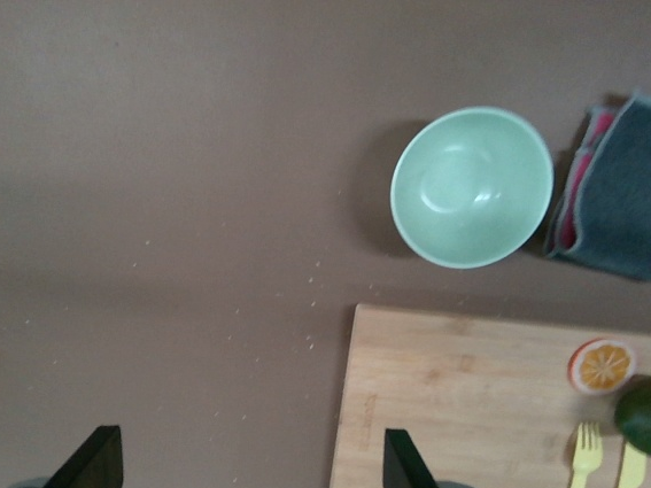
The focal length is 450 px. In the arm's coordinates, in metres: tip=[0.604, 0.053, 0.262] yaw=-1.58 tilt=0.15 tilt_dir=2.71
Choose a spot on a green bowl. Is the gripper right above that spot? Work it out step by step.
Green bowl: at (473, 177)
Spot straight below the gripper: (289, 269)
Offset right in the image ≈ 0.155 m
Offset up in the image ≈ 0.085 m
Image right, in the arm's axes = (cos(yaw), sin(yaw)) = (cos(-1.58), sin(-1.58)) = (-0.009, -1.000)
Image up, in the arm's axes = (-sin(yaw), cos(yaw)) = (1.000, -0.009)
Move = offset right · image right + offset up · image up = 0.155 · (-0.009, -1.000) + 0.085 · (1.000, -0.009) = (0.084, -0.156) m
Goal = tip + move = (0.604, 0.053) + (0.084, -0.156) = (0.688, -0.103) m
Distance to move = √(0.084² + (-0.156)²) = 0.177 m
Lined up (within 0.02 m)? 0.177 ≥ 0.02, so no
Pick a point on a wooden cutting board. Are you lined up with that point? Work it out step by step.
Wooden cutting board: at (488, 407)
Spot straight below the gripper: (289, 269)
Offset right in the image ≈ 0.194 m
Offset up in the image ≈ -0.134 m
Image right, in the arm's axes = (cos(yaw), sin(yaw)) = (cos(-1.58), sin(-1.58)) = (-0.009, -1.000)
Image up, in the arm's axes = (-sin(yaw), cos(yaw)) = (1.000, -0.009)
Move = offset right · image right + offset up · image up = 0.194 · (-0.009, -1.000) + (-0.134) · (1.000, -0.009) = (-0.136, -0.193) m
Goal = tip + move = (0.604, 0.053) + (-0.136, -0.193) = (0.468, -0.140) m
Distance to move = √((-0.136)² + (-0.193)²) = 0.236 m
Lined up (within 0.02 m)? 0.236 ≥ 0.02, so no
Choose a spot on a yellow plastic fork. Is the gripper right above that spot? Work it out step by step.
Yellow plastic fork: at (588, 448)
Spot straight below the gripper: (289, 269)
Offset right in the image ≈ 0.292 m
Offset up in the image ≈ -0.173 m
Image right, in the arm's axes = (cos(yaw), sin(yaw)) = (cos(-1.58), sin(-1.58)) = (-0.009, -1.000)
Image up, in the arm's axes = (-sin(yaw), cos(yaw)) = (1.000, -0.009)
Move = offset right · image right + offset up · image up = 0.292 · (-0.009, -1.000) + (-0.173) · (1.000, -0.009) = (-0.176, -0.290) m
Goal = tip + move = (0.604, 0.053) + (-0.176, -0.290) = (0.428, -0.237) m
Distance to move = √((-0.176)² + (-0.290)²) = 0.339 m
Lined up (within 0.02 m)? 0.339 ≥ 0.02, so no
